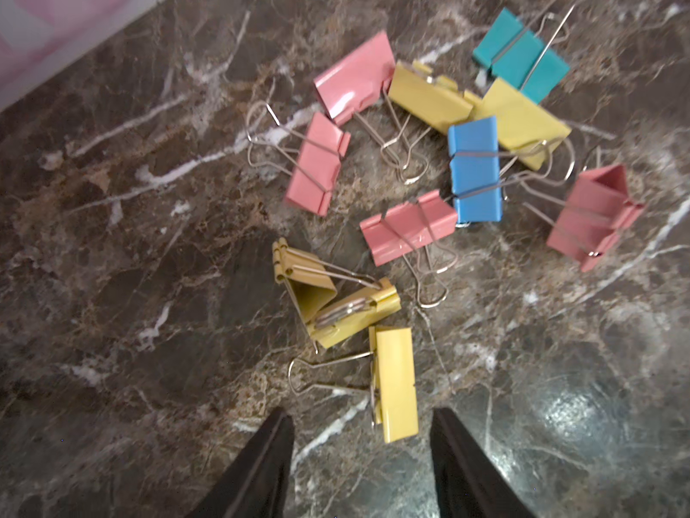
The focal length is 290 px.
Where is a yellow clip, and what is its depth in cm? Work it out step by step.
Location: (428, 96)
Endpoints: (394, 72), (466, 119)
Apparent size = sqrt((466 - 394)^2 + (119 - 72)^2) = 86 px
True size ≈ 4.8 cm
Distance from the camera = focal length * true size / apparent size = 290 * 4.8 / 86 = 16.2 cm
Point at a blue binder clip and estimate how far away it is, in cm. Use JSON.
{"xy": [473, 137], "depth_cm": 15.4}
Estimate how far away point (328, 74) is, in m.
0.167
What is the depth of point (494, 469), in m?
0.068
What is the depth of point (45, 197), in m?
0.181
